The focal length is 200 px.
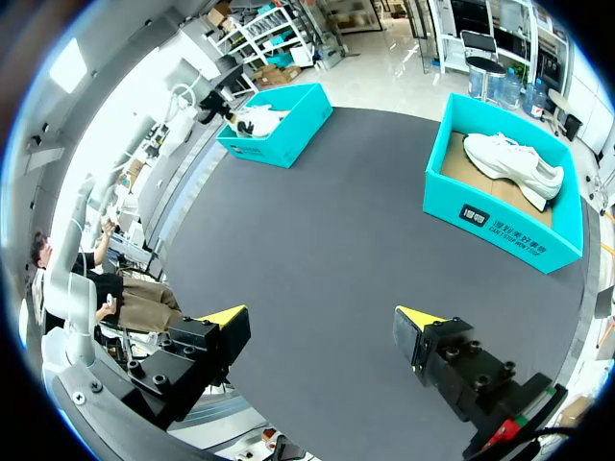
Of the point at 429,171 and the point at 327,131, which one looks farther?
the point at 327,131

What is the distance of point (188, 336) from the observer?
6.2cm

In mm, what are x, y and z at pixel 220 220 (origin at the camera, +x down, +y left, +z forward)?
(-59, 374, 674)

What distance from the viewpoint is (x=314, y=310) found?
42.8 centimetres

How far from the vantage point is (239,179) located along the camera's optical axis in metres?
0.716

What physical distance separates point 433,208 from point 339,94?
229.7cm

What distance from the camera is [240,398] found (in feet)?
2.048

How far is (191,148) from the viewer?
3.931 feet

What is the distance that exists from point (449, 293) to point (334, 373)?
28.7cm

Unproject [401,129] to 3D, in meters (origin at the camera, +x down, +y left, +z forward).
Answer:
(-0.322, -0.236, 0.513)

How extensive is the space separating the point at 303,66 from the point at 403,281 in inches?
154.87

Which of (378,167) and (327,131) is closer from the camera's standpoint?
(378,167)

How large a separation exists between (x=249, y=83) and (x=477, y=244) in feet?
12.833

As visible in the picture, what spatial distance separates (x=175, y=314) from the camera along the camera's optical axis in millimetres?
1084

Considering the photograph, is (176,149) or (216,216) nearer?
(216,216)

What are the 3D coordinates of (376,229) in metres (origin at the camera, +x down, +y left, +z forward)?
(-0.016, -0.120, 0.441)

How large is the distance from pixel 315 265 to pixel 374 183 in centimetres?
24.6

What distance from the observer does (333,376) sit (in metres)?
0.355

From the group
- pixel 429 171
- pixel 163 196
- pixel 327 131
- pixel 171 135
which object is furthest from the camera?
pixel 171 135

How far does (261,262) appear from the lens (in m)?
0.530

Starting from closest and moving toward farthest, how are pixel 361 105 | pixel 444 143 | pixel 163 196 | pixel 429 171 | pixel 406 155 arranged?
pixel 429 171 → pixel 444 143 → pixel 406 155 → pixel 163 196 → pixel 361 105

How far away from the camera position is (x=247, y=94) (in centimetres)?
309.9

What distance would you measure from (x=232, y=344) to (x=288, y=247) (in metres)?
0.431
